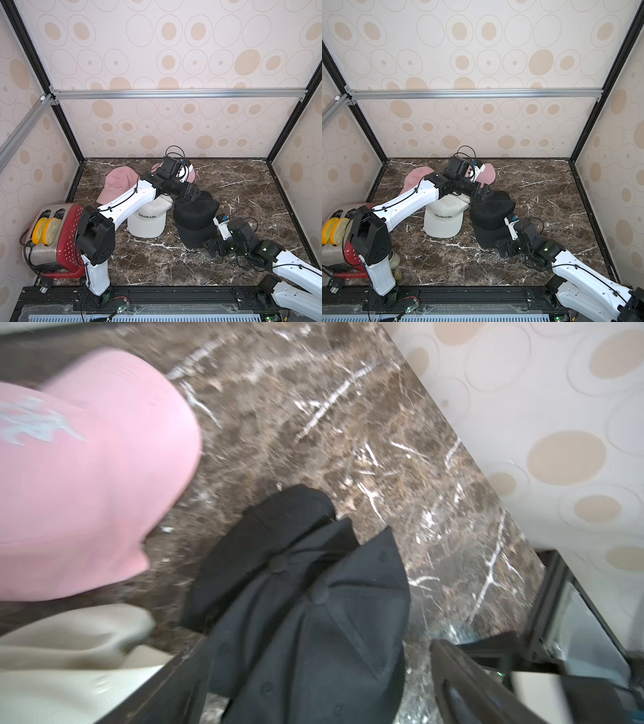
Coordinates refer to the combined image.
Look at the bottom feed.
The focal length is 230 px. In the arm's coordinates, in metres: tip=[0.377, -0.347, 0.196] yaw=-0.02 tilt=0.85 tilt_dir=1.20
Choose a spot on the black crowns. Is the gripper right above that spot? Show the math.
Black crowns: pixel (307, 601)
Where the gripper would land: (280, 628)
Gap right in the picture: about 0.019 m
Gap up in the picture: about 0.017 m
Picture right, in the arm's axes = (cos(yaw), sin(yaw)) = (cos(-0.02), sin(-0.02)) = (1.000, -0.020)
Picture up, in the arm's axes = (-sin(yaw), cos(yaw)) = (0.020, 1.000)
Move = gap right * picture right + gap up * picture up = 0.019 * (1.000, -0.020) + 0.017 * (0.020, 1.000) = (0.019, 0.017) m
Goal = tip + move = (0.377, -0.347) + (0.019, 0.017) = (0.396, -0.330) m
Length of the move = sqrt(0.019^2 + 0.017^2) = 0.025 m
Lined up (within 0.02 m)? 0.025 >= 0.02, so no
